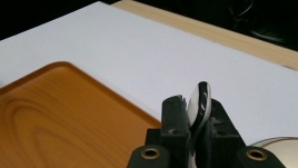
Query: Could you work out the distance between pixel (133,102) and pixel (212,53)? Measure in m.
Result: approx. 0.187m
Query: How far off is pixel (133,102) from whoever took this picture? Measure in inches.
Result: approx. 14.7in
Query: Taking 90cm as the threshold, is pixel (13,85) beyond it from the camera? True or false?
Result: false
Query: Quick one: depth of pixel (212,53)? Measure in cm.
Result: approx. 45.3cm
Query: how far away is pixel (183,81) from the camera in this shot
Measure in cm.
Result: approx. 39.7cm
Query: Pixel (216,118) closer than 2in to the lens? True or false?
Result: false
